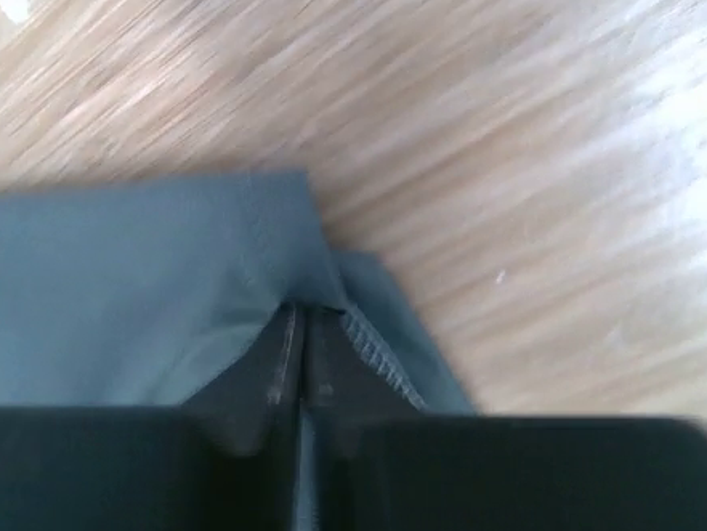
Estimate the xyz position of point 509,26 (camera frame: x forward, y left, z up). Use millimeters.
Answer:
(125, -31, 48)

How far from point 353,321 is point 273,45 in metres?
0.07

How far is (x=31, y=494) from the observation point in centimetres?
3.2

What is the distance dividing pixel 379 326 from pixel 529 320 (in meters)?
0.03

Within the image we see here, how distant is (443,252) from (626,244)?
38mm

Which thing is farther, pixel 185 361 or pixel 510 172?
pixel 185 361

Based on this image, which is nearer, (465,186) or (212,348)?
(465,186)

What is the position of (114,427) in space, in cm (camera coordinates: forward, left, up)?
(3.5, 1.4, -0.9)

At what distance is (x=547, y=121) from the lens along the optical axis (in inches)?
5.09

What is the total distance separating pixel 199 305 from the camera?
16.2 cm

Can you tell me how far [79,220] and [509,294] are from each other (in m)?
0.11

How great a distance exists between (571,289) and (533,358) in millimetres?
19

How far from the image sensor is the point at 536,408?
0.490 ft

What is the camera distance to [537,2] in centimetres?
12.3

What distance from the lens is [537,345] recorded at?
145 millimetres

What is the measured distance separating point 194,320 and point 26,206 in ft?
0.18

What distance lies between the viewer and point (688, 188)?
127 mm

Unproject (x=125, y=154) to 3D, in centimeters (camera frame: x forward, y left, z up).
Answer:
(15.4, 5.7, 2.8)

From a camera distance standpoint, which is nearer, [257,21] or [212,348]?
[257,21]

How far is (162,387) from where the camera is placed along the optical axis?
0.17 m

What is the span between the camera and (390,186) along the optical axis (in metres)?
0.14
